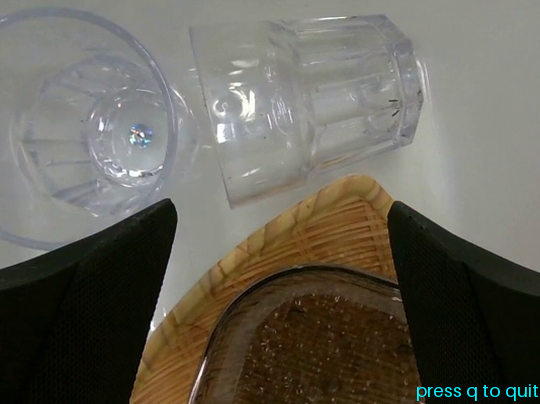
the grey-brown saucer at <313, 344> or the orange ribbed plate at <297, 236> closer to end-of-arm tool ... orange ribbed plate
